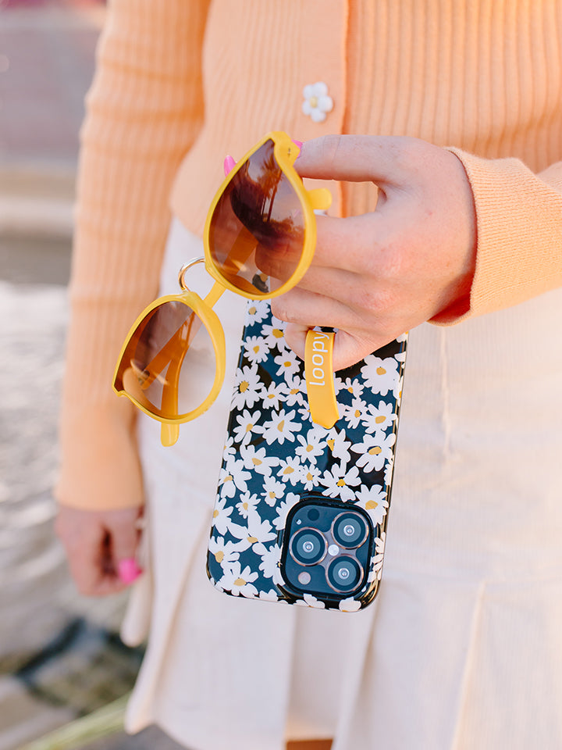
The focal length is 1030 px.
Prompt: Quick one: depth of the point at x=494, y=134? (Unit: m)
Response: 0.502 m

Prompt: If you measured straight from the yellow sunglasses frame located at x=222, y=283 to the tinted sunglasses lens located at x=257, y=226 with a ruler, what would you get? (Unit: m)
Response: 0.028 m

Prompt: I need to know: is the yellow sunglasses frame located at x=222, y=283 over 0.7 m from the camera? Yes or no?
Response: no

